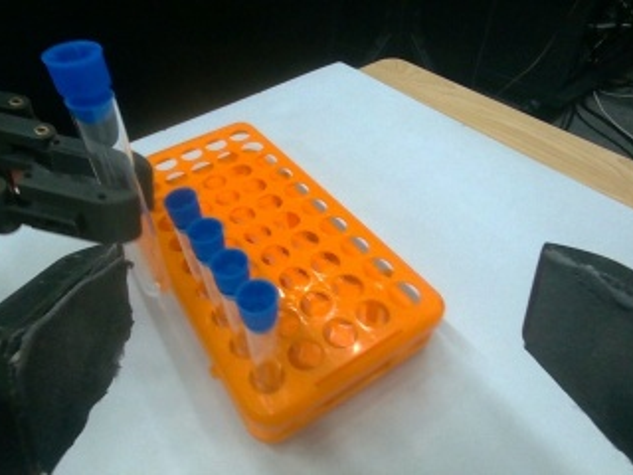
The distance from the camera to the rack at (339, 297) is 10 in.
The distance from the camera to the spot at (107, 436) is 9 in.
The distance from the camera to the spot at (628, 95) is 67 in.
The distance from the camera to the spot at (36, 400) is 2 in.
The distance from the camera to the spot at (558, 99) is 60 in.
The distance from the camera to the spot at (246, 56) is 47 in.
